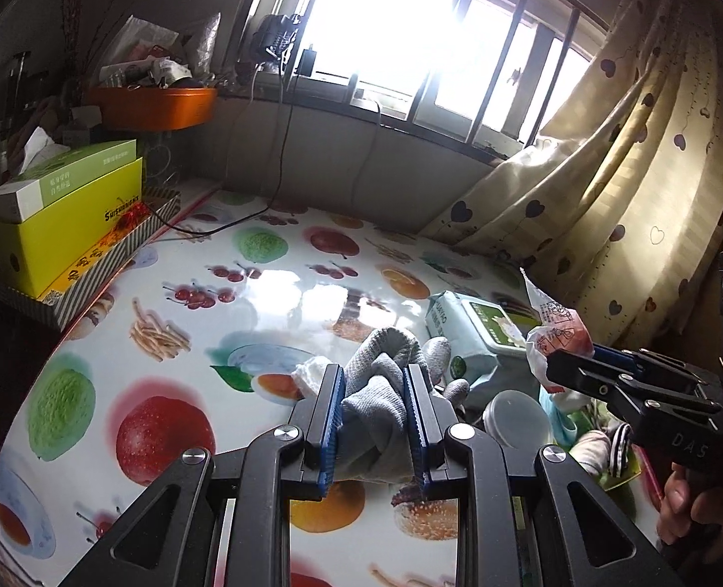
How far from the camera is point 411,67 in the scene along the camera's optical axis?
1.734 ft

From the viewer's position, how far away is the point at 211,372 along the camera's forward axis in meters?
0.24

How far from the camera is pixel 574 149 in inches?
18.81

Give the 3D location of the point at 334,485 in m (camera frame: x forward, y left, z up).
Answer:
(0.195, 0.021, -0.142)

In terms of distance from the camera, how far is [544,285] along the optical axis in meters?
0.73

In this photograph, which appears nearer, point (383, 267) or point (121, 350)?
point (121, 350)

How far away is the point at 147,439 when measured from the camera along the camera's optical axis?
0.561 feet

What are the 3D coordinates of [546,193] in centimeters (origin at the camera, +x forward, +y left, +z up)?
(52.3, -37.8, 20.6)

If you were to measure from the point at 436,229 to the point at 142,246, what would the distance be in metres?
0.56

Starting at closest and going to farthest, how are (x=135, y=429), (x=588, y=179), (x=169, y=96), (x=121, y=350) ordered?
1. (x=135, y=429)
2. (x=121, y=350)
3. (x=169, y=96)
4. (x=588, y=179)

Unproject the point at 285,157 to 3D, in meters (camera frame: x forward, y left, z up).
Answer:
(0.595, 0.162, 0.288)

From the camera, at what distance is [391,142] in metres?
0.59

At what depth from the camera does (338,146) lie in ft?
1.95

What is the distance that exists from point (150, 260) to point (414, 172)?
0.54 m

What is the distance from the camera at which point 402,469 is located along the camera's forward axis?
0.10m

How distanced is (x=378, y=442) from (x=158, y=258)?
1.210 ft

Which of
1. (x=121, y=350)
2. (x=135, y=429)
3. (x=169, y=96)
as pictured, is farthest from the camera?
(x=169, y=96)

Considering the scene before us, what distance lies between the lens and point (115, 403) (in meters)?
0.18

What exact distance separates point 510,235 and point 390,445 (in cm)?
63.6

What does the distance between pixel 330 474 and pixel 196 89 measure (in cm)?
60.8

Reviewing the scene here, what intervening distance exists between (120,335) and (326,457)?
0.27 metres

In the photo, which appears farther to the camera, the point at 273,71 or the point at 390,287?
the point at 273,71

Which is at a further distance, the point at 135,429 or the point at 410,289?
the point at 410,289
